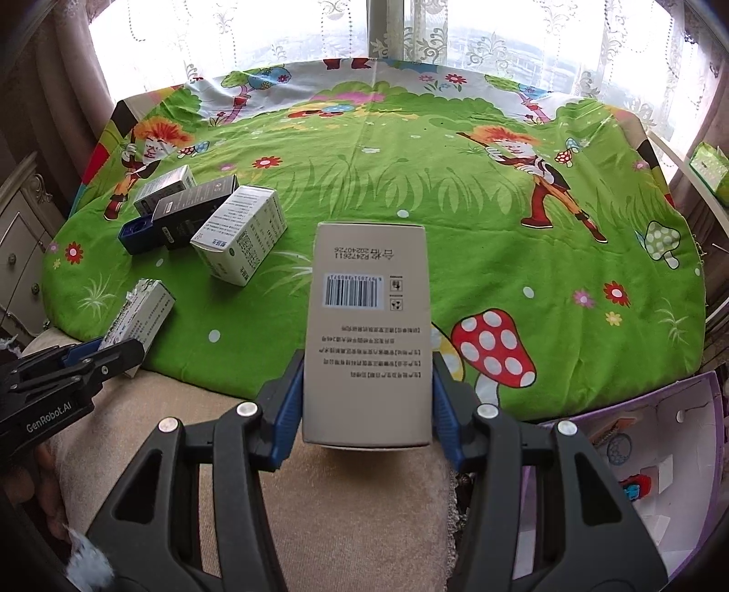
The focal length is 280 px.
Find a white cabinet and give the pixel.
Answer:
(23, 251)

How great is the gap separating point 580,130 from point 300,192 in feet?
1.457

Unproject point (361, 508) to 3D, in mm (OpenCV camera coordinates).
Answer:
(-3, 107, 101)

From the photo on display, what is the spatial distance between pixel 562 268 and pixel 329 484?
0.234 meters

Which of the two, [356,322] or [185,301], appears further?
[185,301]

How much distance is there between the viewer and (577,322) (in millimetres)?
168

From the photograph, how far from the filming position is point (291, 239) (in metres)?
0.222

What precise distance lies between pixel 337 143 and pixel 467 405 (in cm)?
33.6

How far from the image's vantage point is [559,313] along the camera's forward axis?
0.174 metres

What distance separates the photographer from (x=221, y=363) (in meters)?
0.160

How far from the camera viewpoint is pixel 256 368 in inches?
6.25

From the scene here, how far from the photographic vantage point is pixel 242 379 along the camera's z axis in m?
0.154

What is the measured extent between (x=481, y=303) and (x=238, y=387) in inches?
6.65

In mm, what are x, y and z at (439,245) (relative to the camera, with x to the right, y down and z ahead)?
(56, -30, 216)

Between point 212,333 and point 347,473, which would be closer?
point 347,473

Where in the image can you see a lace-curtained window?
(364, 32)

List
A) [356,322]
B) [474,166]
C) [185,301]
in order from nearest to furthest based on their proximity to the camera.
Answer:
1. [356,322]
2. [185,301]
3. [474,166]

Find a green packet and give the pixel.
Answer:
(708, 170)

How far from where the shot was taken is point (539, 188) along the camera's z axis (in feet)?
0.881

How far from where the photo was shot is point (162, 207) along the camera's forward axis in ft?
0.649

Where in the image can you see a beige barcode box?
(369, 328)
